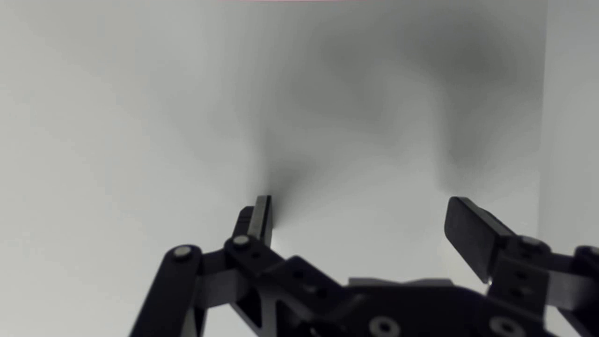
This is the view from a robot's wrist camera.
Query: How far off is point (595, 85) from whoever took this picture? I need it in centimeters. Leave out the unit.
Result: 30.5
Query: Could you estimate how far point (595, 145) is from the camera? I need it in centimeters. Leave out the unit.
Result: 32.0
